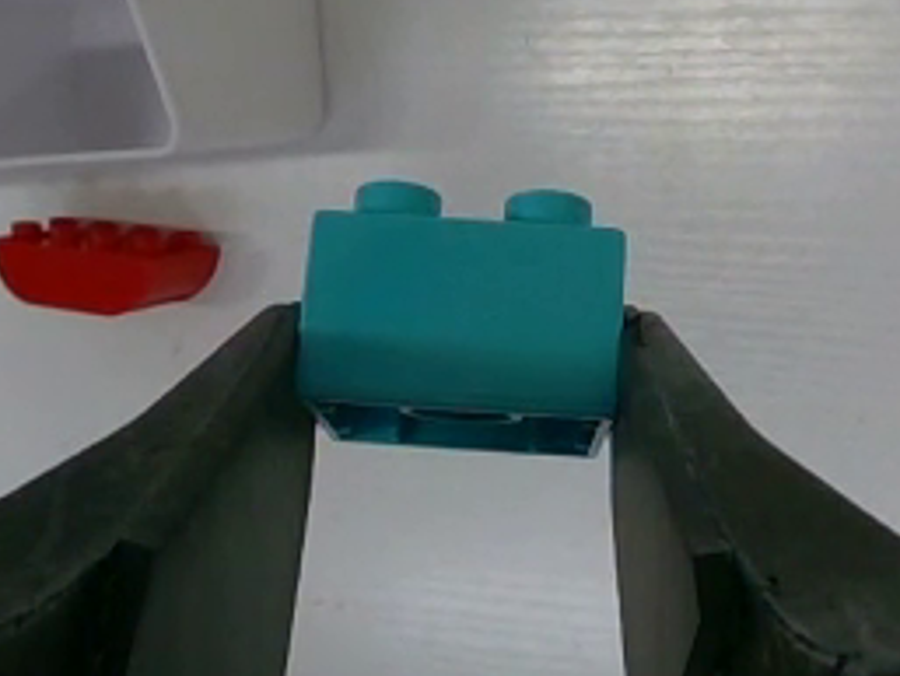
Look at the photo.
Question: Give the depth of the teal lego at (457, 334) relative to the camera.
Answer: 13.4 cm

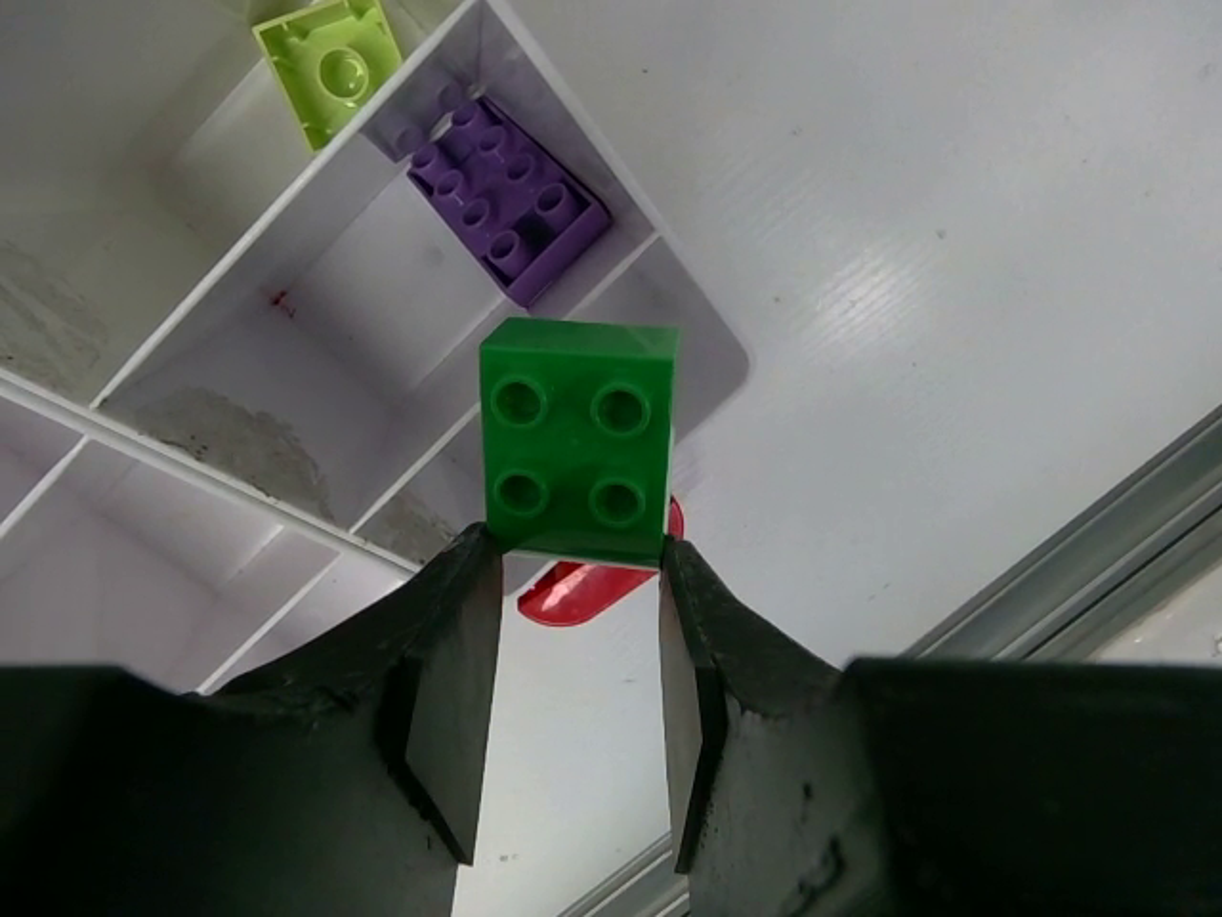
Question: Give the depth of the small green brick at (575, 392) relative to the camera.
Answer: 12.0 cm

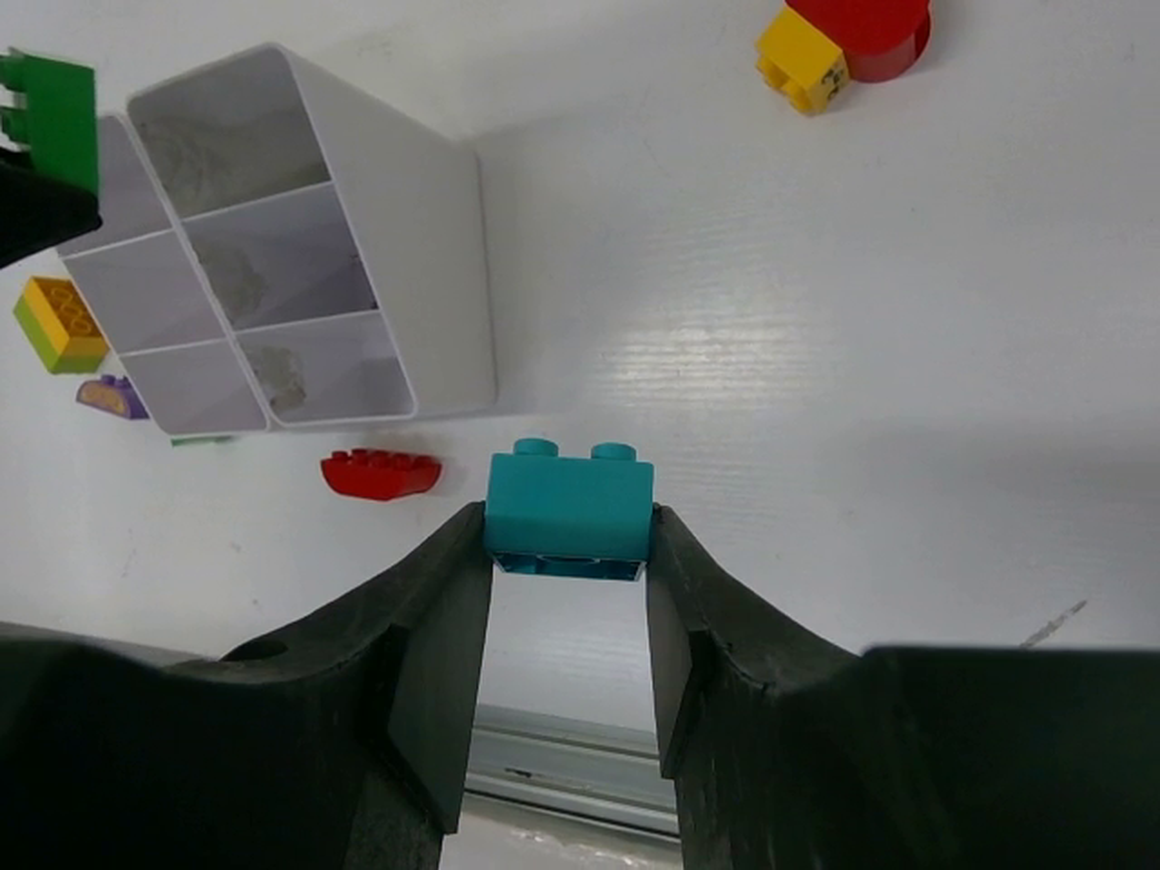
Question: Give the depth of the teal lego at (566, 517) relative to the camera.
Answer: 13.4 cm

